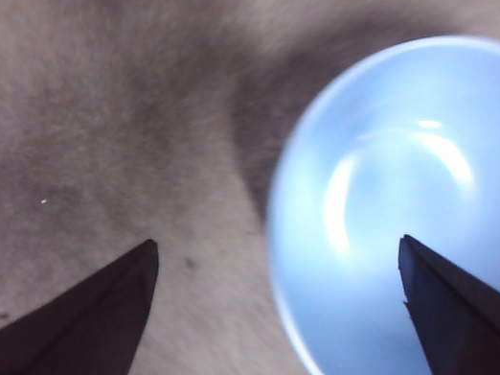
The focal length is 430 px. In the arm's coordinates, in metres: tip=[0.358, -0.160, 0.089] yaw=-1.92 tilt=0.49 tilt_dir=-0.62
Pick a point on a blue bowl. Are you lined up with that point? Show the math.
Blue bowl: pixel (426, 202)
Where the gripper would land: (276, 243)
Error right in the picture ≈ 0.070 m
Error up in the picture ≈ 0.013 m
Picture right, in the arm's axes = (cos(yaw), sin(yaw)) = (cos(-1.92), sin(-1.92)) = (-0.342, -0.940)
Picture up, in the arm's axes = (-sin(yaw), cos(yaw)) = (0.940, -0.342)
Move = error right × picture right + error up × picture up = 0.070 × (-0.342, -0.940) + 0.013 × (0.940, -0.342) = (-0.012, -0.070) m
Goal = tip + move = (0.358, -0.160) + (-0.012, -0.070) = (0.346, -0.230) m
Distance to move = √((-0.012)² + (-0.070)²) = 0.071 m
Lined up (within 0.02 m)? 0.071 ≥ 0.02, so no
